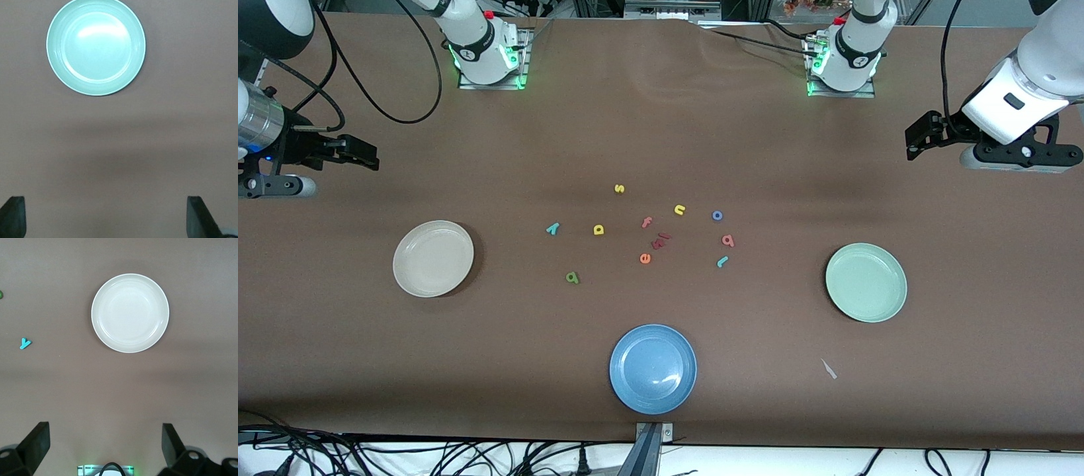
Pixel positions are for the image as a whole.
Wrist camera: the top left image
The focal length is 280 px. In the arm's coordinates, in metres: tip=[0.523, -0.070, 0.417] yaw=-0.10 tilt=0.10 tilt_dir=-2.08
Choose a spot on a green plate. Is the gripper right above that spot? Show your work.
Green plate: at (95, 45)
Going straight down, the gripper lands at: (126, 93)
Gap right in the image ~ -0.062 m
Gap up in the image ~ 0.099 m
Image right, in the arm's axes = (cos(yaw), sin(yaw)) = (cos(-0.10), sin(-0.10)) = (0.995, -0.100)
Image up, in the arm's axes = (-sin(yaw), cos(yaw)) = (0.100, 0.995)
Move = gap right * image right + gap up * image up = -0.062 * (0.995, -0.100) + 0.099 * (0.100, 0.995) = (-0.052, 0.105) m
Target = tip + move = (0.523, -0.070) + (-0.052, 0.105) = (0.471, 0.035) m
Distance to move = sqrt((-0.052)**2 + 0.105**2) = 0.117 m
Lined up (within 0.02 m)? 0.117 >= 0.02, so no
